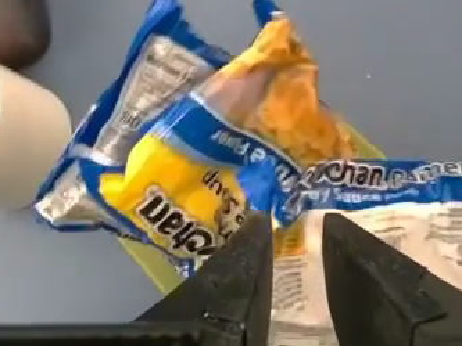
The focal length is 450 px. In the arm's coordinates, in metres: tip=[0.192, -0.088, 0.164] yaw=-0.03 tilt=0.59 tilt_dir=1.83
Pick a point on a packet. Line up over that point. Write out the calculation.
Packet: at (174, 60)
Spot straight below the gripper: (313, 238)
Error right in the image ~ -0.055 m
Error up in the image ~ 0.073 m
Image right, in the arm's axes = (cos(yaw), sin(yaw)) = (cos(-0.03), sin(-0.03)) = (1.000, -0.030)
Image up, in the arm's axes = (-sin(yaw), cos(yaw)) = (0.030, 1.000)
Move = error right * image right + error up * image up = -0.055 * (1.000, -0.030) + 0.073 * (0.030, 1.000) = (-0.053, 0.075) m
New position = tip + move = (0.192, -0.088) + (-0.053, 0.075) = (0.139, -0.013) m
Distance to move = sqrt((-0.053)**2 + 0.075**2) = 0.092 m
Lined up to begin with (within 0.02 m)? 0.092 >= 0.02, so no
